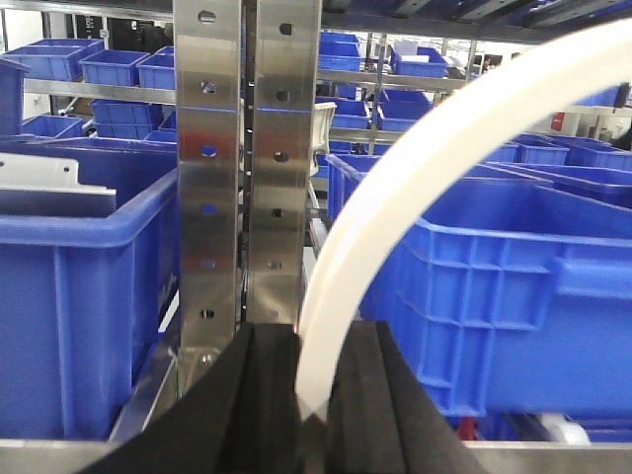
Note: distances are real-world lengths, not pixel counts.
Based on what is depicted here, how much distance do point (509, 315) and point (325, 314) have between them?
35.0 centimetres

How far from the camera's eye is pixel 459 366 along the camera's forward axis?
0.410 meters

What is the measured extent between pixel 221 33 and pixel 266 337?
0.313 meters

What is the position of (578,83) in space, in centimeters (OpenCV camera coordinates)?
(4.7, -2.3, 8.4)

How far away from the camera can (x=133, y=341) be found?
0.968ft

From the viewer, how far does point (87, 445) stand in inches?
10.96

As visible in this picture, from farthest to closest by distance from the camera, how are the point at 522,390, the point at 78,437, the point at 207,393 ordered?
1. the point at 522,390
2. the point at 78,437
3. the point at 207,393

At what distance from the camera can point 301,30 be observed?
356 mm

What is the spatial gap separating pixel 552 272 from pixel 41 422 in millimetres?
397

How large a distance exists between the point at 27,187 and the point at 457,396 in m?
0.369

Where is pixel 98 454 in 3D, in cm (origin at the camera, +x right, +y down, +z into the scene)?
(-11.4, 13.2, 27.1)

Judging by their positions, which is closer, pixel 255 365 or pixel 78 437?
pixel 255 365

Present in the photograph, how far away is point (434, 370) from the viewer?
1.351 feet

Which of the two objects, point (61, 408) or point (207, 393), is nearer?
point (207, 393)

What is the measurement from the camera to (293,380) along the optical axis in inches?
3.67

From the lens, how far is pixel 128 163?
2.390 ft

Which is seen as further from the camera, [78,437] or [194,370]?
[194,370]

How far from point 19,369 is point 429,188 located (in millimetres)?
356

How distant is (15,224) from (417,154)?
25.4 centimetres

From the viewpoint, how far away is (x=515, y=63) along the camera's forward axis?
8.8 centimetres

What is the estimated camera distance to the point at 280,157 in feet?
1.255

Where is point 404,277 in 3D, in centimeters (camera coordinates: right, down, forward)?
(7.4, 4.6, 36.0)

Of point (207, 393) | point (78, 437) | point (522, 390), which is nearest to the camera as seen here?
point (207, 393)
